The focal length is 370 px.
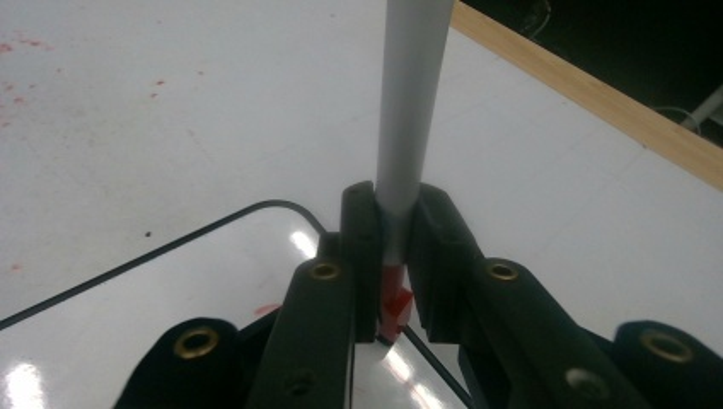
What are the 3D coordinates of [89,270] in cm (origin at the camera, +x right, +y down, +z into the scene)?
(-10.3, 2.5, 13.9)

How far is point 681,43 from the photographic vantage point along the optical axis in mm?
1181

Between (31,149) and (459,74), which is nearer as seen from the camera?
(31,149)

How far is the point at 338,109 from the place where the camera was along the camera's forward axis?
0.222m

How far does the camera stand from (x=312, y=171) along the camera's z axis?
18.7 centimetres

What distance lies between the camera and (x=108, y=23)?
0.243 meters

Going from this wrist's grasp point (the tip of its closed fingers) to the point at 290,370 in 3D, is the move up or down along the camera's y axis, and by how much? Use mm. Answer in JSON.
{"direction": "down", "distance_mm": 16}

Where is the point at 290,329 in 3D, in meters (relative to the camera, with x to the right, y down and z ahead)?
(-0.011, 0.019, 0.057)

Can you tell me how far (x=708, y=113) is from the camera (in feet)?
3.759

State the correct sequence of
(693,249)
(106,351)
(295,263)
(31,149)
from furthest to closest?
(693,249) → (31,149) → (295,263) → (106,351)

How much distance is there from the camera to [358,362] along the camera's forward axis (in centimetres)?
12.9

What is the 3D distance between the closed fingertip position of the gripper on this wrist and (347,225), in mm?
31

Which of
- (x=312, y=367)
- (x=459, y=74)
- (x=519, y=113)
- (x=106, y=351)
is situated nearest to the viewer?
(x=312, y=367)

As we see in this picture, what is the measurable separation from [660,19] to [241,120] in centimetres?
156.6

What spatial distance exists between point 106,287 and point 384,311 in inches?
3.99

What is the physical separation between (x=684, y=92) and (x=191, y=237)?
1.580 meters

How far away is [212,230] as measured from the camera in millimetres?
155

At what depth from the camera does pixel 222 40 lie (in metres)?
0.251

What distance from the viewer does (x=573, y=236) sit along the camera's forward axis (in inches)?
7.28

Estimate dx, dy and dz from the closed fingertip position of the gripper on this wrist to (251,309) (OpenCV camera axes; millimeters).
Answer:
(-49, 32, 23)

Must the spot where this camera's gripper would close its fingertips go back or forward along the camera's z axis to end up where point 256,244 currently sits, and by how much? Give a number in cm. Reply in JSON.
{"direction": "forward", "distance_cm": 4.0}

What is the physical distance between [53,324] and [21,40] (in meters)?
0.196

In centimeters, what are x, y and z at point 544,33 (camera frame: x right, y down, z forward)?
(77.8, -72.4, 155.9)

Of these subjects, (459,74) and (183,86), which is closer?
(183,86)

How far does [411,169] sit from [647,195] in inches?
7.87

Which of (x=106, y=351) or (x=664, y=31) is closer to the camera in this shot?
(x=106, y=351)

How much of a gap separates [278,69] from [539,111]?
0.581 ft
